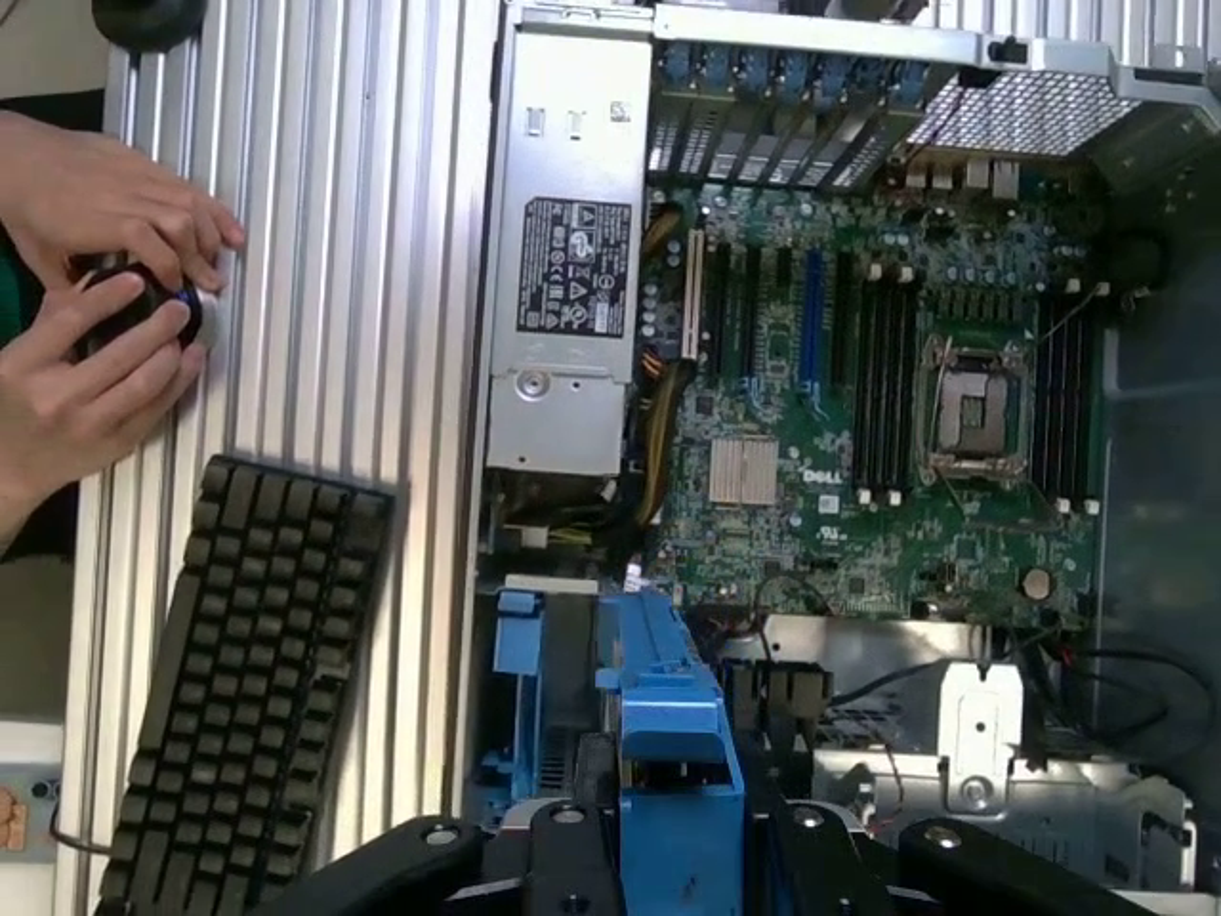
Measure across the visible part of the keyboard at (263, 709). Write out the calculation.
Physical size ≈ 11.8 cm
Edges: (153, 681), (334, 728)
Size in pixels = √((334 − 153)² + (728 − 681)²) = 187 px
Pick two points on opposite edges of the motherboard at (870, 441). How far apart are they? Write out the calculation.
Physical size ≈ 28.4 cm
Edges: (870, 197), (870, 617)
Size in pixels = 617 − 197 = 420 px
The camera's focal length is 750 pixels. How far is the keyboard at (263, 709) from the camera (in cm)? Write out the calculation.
Depth = focal length × physical size / size in pixels = 750 × 11.8 / 187 = 47.3 cm
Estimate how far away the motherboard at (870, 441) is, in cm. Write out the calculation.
Depth = focal length × physical size / size in pixels = 750 × 28.4 / 420 = 50.7 cm
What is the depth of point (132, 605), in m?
0.503
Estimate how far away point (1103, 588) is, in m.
0.503
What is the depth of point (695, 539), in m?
0.498
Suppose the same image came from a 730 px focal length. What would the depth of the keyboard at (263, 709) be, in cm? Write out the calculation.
Depth = focal length × physical size / size in pixels = 730 × 11.8 / 187 = 46.1 cm
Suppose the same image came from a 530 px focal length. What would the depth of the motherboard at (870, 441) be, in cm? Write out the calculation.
Depth = focal length × physical size / size in pixels = 530 × 28.4 / 420 = 35.8 cm
